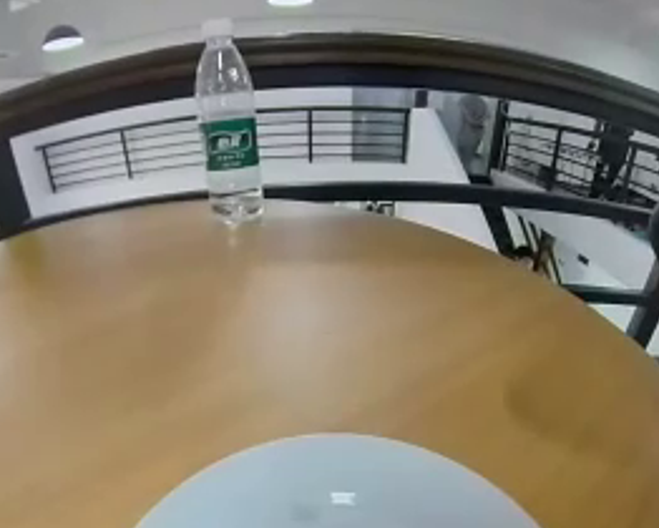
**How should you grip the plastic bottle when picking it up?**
Gently around its body, keeping it upright

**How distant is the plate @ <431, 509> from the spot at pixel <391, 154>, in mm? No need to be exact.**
Roughly 6405mm

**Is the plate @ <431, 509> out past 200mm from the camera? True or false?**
False

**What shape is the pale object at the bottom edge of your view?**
Round, with a curved edge

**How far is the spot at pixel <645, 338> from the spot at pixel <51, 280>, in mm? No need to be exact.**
Roughly 1074mm

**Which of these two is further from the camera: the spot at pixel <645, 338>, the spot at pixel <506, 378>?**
The spot at pixel <645, 338>

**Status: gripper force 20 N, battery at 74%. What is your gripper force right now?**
My gripper force is 20 N.

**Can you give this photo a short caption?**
Water bottle on a wooden table by railings

